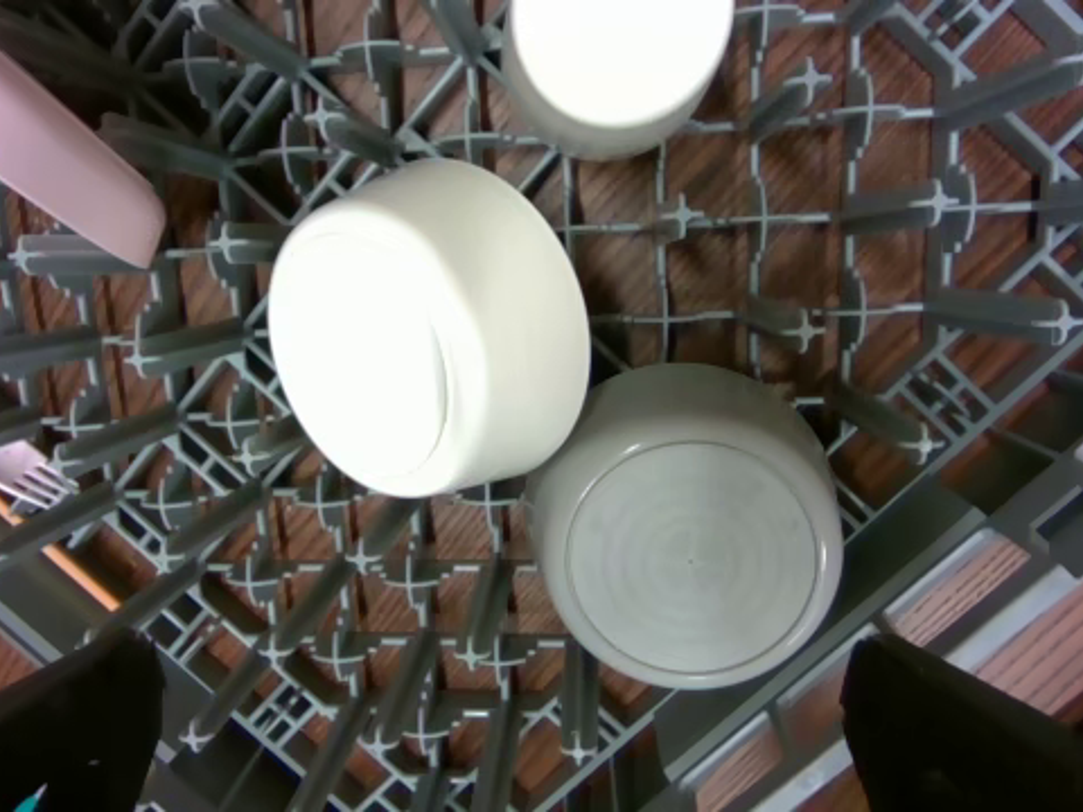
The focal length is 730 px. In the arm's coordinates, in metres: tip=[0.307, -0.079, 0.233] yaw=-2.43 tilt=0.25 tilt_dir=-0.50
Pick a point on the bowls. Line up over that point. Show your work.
Bowls: at (429, 328)
Spot straight below the gripper: (543, 421)
Error right in the image ≈ -0.033 m
Error up in the image ≈ 0.032 m
Image right, in the arm's axes = (cos(yaw), sin(yaw)) = (cos(-2.43), sin(-2.43)) = (-0.757, -0.653)
Image up, in the arm's axes = (-sin(yaw), cos(yaw)) = (0.653, -0.757)
Move = error right × image right + error up × image up = -0.033 × (-0.757, -0.653) + 0.032 × (0.653, -0.757) = (0.046, -0.003) m
Target = tip + move = (0.307, -0.079) + (0.046, -0.003) = (0.353, -0.082) m
Distance to move = √(0.046² + (-0.003)²) = 0.046 m
Lined up before moving (within 0.02 m)? 0.046 ≥ 0.02, so no
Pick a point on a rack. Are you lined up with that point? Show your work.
Rack: at (1050, 269)
Spot straight below the gripper: (543, 421)
Error right in the image ≈ 0.196 m
Error up in the image ≈ 0.049 m
Image right, in the arm's axes = (cos(yaw), sin(yaw)) = (cos(-2.43), sin(-2.43)) = (-0.757, -0.653)
Image up, in the arm's axes = (-sin(yaw), cos(yaw)) = (0.653, -0.757)
Move = error right × image right + error up × image up = 0.196 × (-0.757, -0.653) + 0.049 × (0.653, -0.757) = (-0.116, -0.165) m
Target = tip + move = (0.307, -0.079) + (-0.116, -0.165) = (0.191, -0.244) m
Distance to move = √((-0.116)² + (-0.165)²) = 0.202 m
Lined up (within 0.02 m)? 0.202 ≥ 0.02, so no
